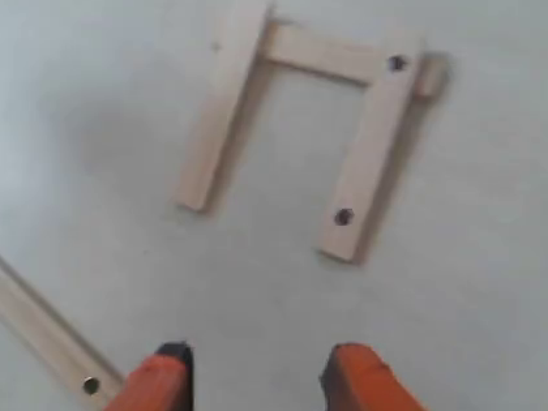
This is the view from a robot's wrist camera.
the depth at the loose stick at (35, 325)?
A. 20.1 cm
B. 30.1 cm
B
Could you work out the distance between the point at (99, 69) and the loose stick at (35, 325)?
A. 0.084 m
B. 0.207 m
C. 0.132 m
C
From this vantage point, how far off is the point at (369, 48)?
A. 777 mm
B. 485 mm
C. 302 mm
C
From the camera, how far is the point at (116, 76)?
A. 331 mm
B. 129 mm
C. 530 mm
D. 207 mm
A
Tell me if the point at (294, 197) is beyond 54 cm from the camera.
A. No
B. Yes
A
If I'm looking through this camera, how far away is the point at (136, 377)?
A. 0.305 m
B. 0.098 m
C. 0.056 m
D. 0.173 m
B
